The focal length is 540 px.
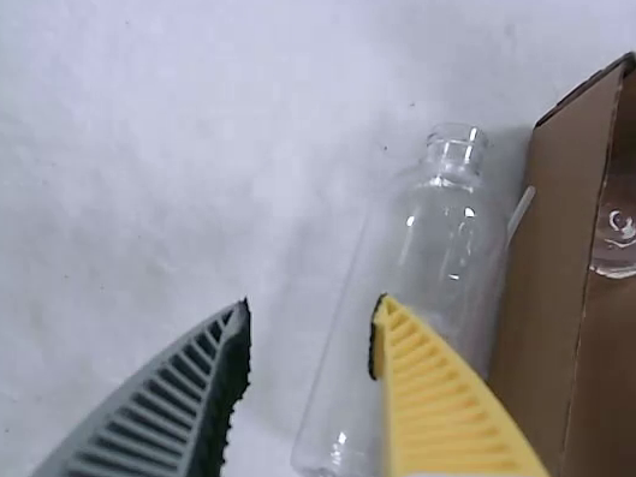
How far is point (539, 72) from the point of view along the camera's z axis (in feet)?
0.70

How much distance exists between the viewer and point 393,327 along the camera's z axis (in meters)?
0.13

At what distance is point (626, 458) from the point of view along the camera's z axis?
18.6 cm

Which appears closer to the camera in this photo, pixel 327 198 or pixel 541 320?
pixel 541 320

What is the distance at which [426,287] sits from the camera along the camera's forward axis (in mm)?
187

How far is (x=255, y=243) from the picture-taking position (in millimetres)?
182

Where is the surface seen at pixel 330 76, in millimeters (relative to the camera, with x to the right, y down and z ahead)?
(4, -60, 200)

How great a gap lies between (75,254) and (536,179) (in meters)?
0.16

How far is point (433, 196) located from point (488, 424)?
112 millimetres

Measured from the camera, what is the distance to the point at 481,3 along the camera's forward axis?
8.55 inches

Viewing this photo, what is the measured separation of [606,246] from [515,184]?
0.123ft

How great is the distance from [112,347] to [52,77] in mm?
95

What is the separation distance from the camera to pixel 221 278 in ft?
0.58

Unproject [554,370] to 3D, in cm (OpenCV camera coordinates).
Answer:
(6.2, 3.5, 14.7)

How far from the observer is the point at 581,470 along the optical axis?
18.3 cm

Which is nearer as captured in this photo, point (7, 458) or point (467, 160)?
point (7, 458)

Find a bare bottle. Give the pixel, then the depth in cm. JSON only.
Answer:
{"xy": [437, 272], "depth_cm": 18.9}
